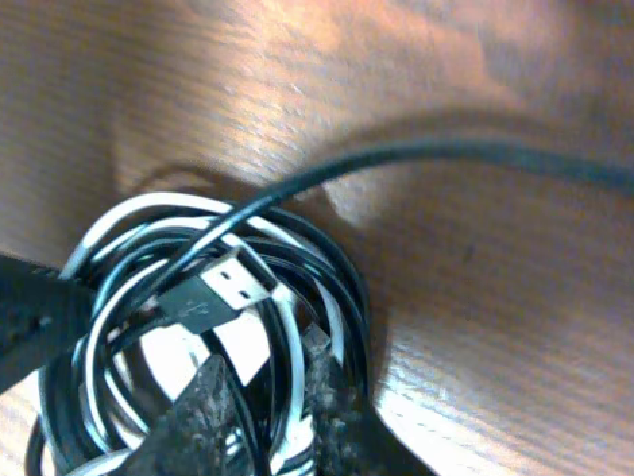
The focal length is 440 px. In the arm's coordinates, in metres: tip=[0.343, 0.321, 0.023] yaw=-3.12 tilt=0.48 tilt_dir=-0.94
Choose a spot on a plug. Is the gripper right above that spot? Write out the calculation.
Plug: at (232, 283)
Spot straight below the gripper: (280, 371)
Error right in the image ≈ -0.009 m
Error up in the image ≈ 0.024 m
Image right, in the arm's axes = (cos(yaw), sin(yaw)) = (cos(-3.12), sin(-3.12)) = (-1.000, -0.022)
Image up, in the arm's axes = (-sin(yaw), cos(yaw)) = (0.022, -1.000)
Move = error right * image right + error up * image up = -0.009 * (-1.000, -0.022) + 0.024 * (0.022, -1.000) = (0.010, -0.024) m
New position = tip + move = (0.343, 0.321) + (0.010, -0.024) = (0.353, 0.297) m
Distance to move = sqrt(0.010^2 + (-0.024)^2) = 0.026 m
Lined up (within 0.02 m)? 0.026 >= 0.02, so no
